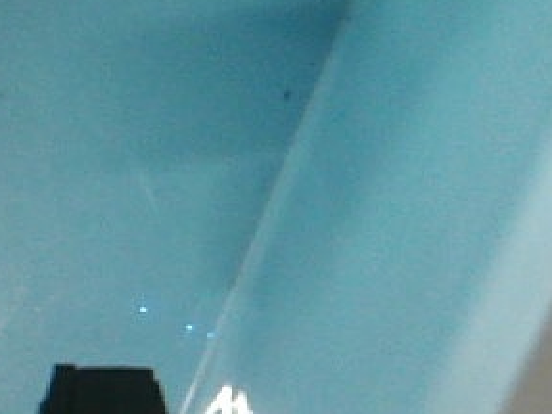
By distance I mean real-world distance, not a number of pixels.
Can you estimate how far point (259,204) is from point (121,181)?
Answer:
The distance of point (121,181) from point (259,204) is about 2.5 centimetres.
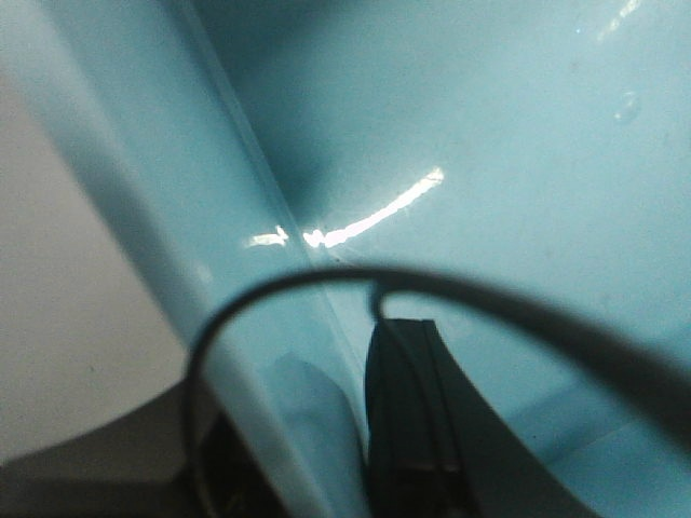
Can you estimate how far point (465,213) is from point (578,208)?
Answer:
The distance of point (578,208) from point (465,213) is about 4.1 centimetres.
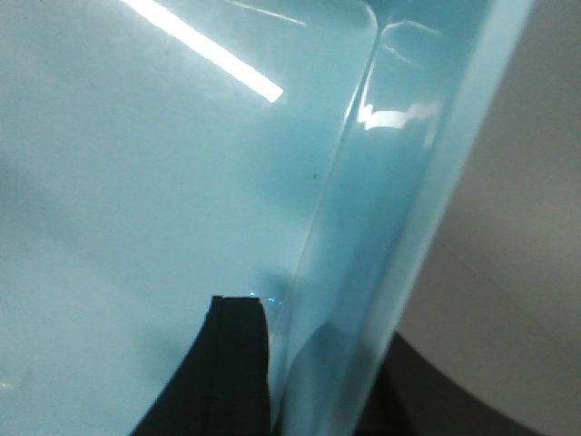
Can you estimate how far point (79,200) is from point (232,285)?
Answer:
The distance of point (232,285) from point (79,200) is about 6.4 centimetres.
